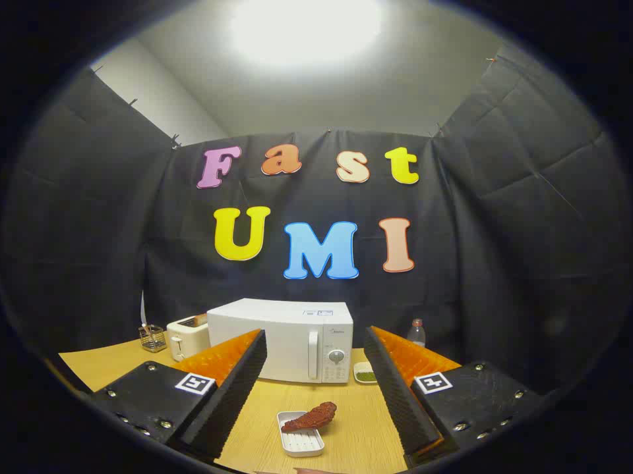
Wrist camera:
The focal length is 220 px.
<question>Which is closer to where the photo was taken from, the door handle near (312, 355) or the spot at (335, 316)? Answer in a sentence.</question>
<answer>The door handle near (312, 355) sits closer.</answer>
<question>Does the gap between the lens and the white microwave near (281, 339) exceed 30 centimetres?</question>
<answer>Yes</answer>
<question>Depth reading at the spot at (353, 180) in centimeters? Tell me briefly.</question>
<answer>110.1 centimetres from the camera.</answer>
